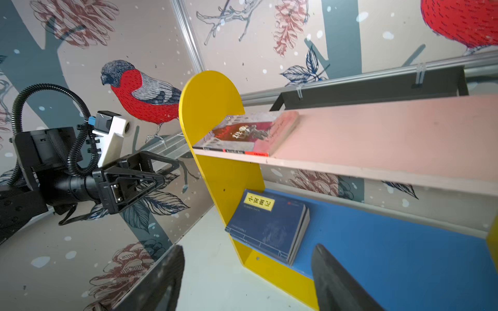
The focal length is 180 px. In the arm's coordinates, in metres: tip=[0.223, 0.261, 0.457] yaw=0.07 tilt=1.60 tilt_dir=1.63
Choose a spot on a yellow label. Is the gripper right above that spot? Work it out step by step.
Yellow label: pixel (255, 200)
Where the gripper would land: (265, 302)
Gap right in the image ~ -0.039 m
Gap up in the image ~ 0.338 m
Image right, in the arm's axes = (cos(yaw), sin(yaw)) = (cos(0.07), sin(0.07)) = (0.998, 0.070)
Image up, in the arm's axes = (-sin(yaw), cos(yaw)) = (-0.070, 0.998)
Move = gap right * image right + gap up * image up = -0.039 * (0.998, 0.070) + 0.338 * (-0.070, 0.998) = (-0.063, 0.335) m
New position = tip + move = (0.223, 0.261) + (-0.063, 0.335) = (0.160, 0.596) m
Distance to move = sqrt((-0.063)**2 + 0.335**2) = 0.341 m
Lined up (within 0.02 m)? 0.341 >= 0.02, so no
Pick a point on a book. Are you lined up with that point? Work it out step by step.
Book: pixel (268, 223)
Where the gripper would land: (265, 302)
Gap right in the image ~ -0.012 m
Gap up in the image ~ 0.263 m
Image right, in the arm's axes = (cos(yaw), sin(yaw)) = (cos(0.07), sin(0.07)) = (0.998, 0.070)
Image up, in the arm's axes = (-sin(yaw), cos(yaw)) = (-0.070, 0.998)
Move = gap right * image right + gap up * image up = -0.012 * (0.998, 0.070) + 0.263 * (-0.070, 0.998) = (-0.030, 0.262) m
New position = tip + move = (0.223, 0.261) + (-0.030, 0.262) = (0.193, 0.523) m
Distance to move = sqrt((-0.030)**2 + 0.262**2) = 0.264 m
Lined up (within 0.02 m)? 0.264 >= 0.02, so no
